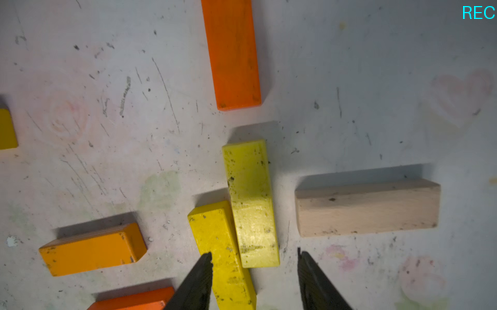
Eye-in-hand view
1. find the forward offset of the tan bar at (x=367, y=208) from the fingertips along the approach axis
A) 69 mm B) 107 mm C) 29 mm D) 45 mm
C
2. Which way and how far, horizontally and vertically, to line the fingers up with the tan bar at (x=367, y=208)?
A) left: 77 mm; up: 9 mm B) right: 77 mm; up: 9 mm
B
